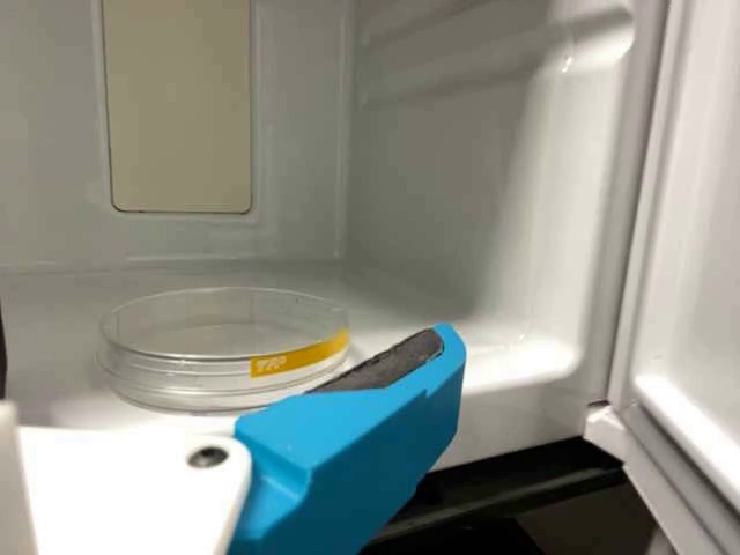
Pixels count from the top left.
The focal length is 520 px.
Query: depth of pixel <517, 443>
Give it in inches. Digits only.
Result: 7.3
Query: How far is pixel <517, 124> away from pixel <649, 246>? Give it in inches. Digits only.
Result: 2.8
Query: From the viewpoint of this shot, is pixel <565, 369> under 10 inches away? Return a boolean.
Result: True
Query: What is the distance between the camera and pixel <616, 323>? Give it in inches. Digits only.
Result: 7.3
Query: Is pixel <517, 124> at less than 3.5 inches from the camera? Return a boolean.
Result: False
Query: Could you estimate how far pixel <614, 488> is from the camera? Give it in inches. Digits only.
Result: 7.8
